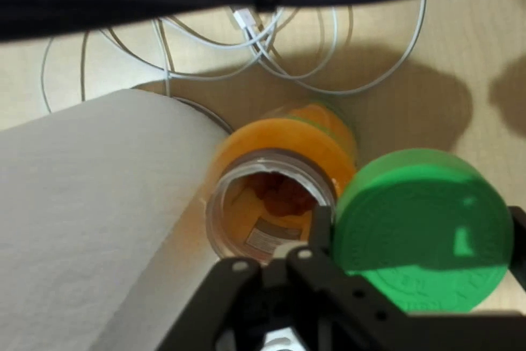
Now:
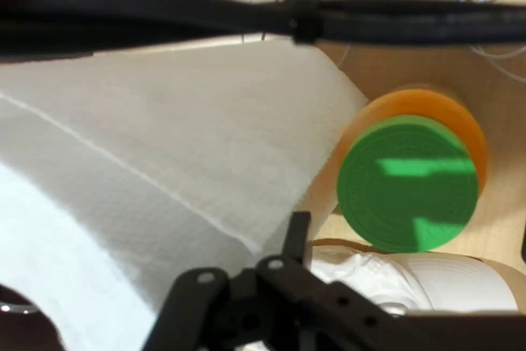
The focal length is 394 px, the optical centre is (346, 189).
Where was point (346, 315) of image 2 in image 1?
on the gripper
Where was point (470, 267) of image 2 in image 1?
hidden
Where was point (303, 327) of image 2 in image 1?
on the gripper
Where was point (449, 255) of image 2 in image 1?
hidden
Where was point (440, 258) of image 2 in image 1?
hidden
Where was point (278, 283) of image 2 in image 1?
on the gripper
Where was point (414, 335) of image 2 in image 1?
on the gripper
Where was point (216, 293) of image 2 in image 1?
on the gripper
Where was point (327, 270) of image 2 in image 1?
hidden
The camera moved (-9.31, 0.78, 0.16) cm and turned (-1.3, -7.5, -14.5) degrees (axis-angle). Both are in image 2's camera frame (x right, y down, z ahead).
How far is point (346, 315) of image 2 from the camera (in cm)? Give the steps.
Same point in image 1: it moves with the camera, so can't triangulate
Depth by eye ≈ 8.7 cm
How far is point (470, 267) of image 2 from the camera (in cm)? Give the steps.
Same point in image 1: hidden, so can't triangulate
Depth by eye ≈ 38.6 cm
